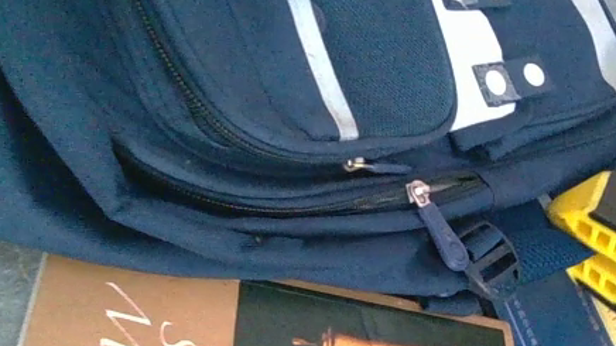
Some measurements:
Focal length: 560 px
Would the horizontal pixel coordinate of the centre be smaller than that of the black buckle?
Yes.
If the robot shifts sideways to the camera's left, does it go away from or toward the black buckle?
Away from.
